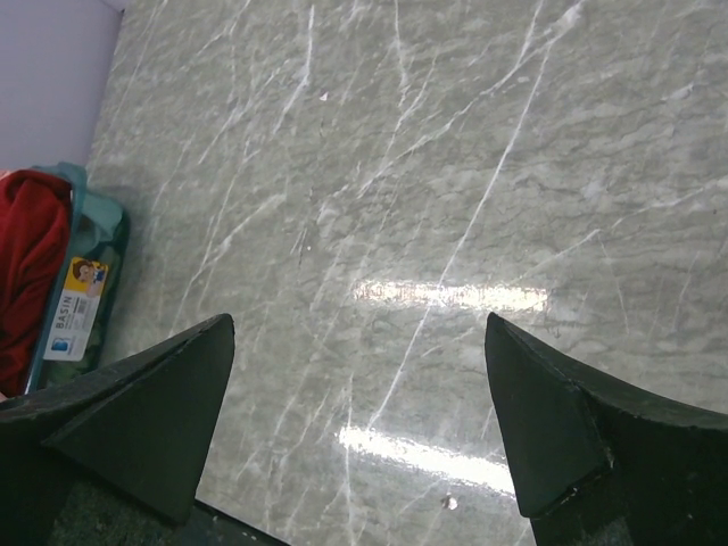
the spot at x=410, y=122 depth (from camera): 15 inches
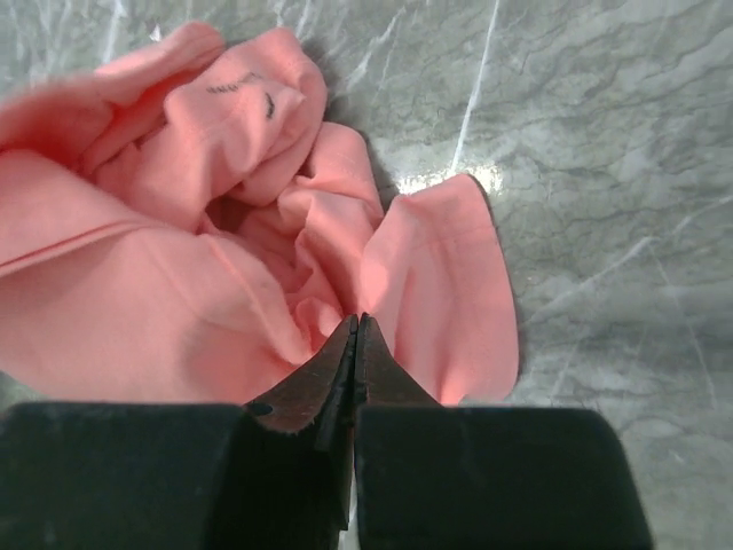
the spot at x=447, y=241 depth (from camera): 8 inches
